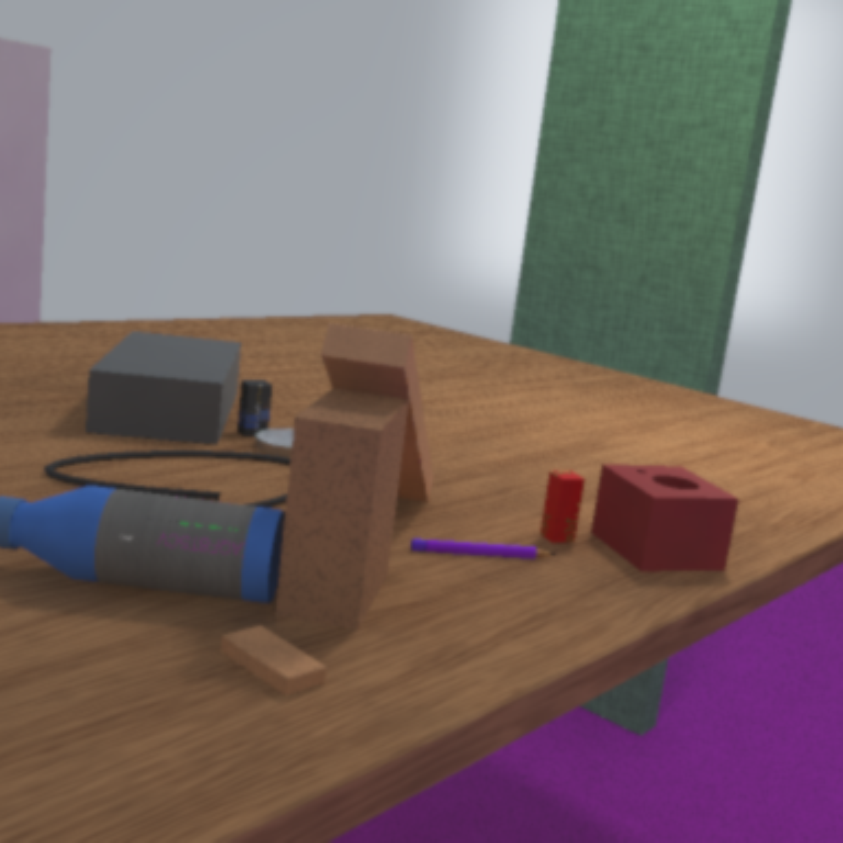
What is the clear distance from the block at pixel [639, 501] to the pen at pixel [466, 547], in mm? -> 58 mm
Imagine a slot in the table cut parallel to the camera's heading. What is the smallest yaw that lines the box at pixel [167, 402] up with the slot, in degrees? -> 7 degrees
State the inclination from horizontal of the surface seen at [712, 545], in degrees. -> 90 degrees
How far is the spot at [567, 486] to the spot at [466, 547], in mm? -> 96 mm
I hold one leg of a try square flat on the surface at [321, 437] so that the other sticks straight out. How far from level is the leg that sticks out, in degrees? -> 0 degrees
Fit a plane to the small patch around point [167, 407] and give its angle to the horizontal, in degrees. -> 90 degrees
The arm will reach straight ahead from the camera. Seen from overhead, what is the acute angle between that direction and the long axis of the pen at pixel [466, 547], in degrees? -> 81 degrees
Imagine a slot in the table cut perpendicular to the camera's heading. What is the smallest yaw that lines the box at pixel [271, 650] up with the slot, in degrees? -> 46 degrees
